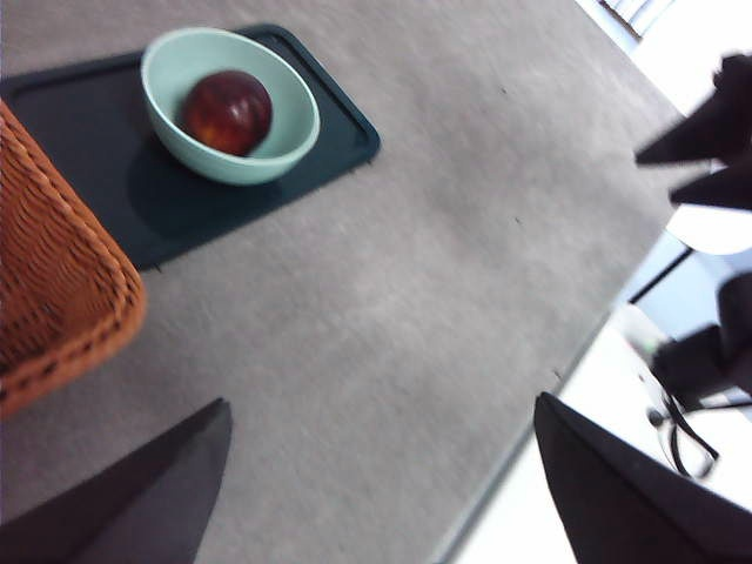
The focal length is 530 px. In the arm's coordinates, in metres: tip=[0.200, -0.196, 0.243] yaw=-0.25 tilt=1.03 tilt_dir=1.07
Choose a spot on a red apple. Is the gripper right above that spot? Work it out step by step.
Red apple: at (228, 105)
Going straight down, the gripper lands at: (229, 557)
Offset right in the picture ≈ -0.057 m
Offset up in the picture ≈ 0.268 m
Picture right, in the arm's axes = (cos(yaw), sin(yaw)) = (cos(-0.25), sin(-0.25)) = (0.969, -0.247)
Picture up, in the arm's axes = (-sin(yaw), cos(yaw)) = (0.247, 0.969)
Move = offset right × picture right + offset up × picture up = -0.057 × (0.969, -0.247) + 0.268 × (0.247, 0.969) = (0.011, 0.274) m
Target = tip + move = (0.200, -0.196) + (0.011, 0.274) = (0.211, 0.078) m
Distance to move = √(0.011² + 0.274²) = 0.274 m
Lined up (within 0.02 m)? 0.274 ≥ 0.02, so no
